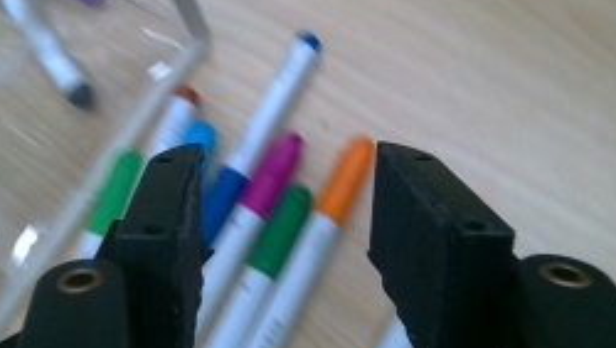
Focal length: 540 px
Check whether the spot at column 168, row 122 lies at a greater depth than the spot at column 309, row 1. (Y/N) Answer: N
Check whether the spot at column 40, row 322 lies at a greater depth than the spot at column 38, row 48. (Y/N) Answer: N
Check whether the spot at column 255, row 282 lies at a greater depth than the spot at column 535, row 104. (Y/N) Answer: N
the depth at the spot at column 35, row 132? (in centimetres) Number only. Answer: 28.0
